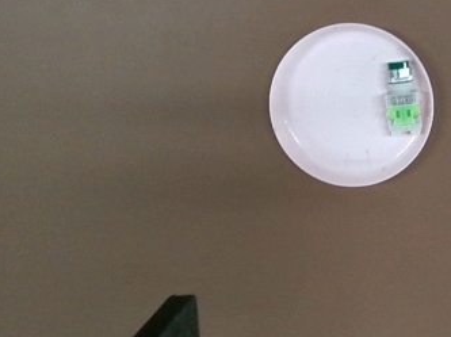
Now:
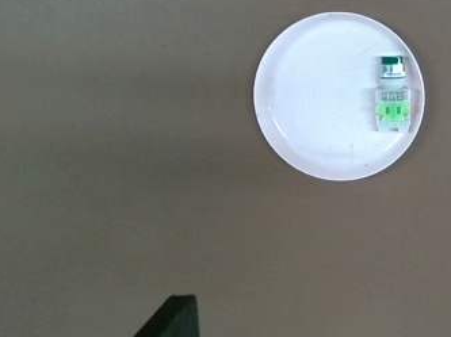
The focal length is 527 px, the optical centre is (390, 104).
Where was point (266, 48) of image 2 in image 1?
[277, 64]
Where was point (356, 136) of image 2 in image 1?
[371, 141]
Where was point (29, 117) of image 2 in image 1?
[67, 148]
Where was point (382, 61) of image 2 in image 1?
[389, 67]
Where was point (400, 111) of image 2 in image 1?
[410, 114]
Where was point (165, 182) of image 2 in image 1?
[196, 200]
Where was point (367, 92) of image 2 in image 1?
[378, 98]
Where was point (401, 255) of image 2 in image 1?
[426, 254]
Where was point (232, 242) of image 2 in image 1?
[262, 253]
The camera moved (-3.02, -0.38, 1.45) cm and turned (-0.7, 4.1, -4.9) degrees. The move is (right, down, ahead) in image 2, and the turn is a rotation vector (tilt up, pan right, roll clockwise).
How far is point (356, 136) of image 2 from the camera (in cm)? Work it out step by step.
In image 1: (371, 141)
Lens distortion: small
With the camera's turn undone = (371, 141) rotated by (0.7, -4.1, 4.9) degrees = (330, 131)
Shift in x = 330 - 356 = -26 px
Pixels from centre = 330 - 390 = -60 px
Depth = (focal length * move right - pixels from centre * move ahead) / shift = (527 * (-3.02) - (-60) * 1.45) / (-26) = (-1591.54 - (-87)) / (-26) = -1504.54 / (-26) = 57.9 cm
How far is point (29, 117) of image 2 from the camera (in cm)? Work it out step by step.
In image 1: (67, 148)
Lens distortion: too large to triangulate
Depth: about 58.8 cm
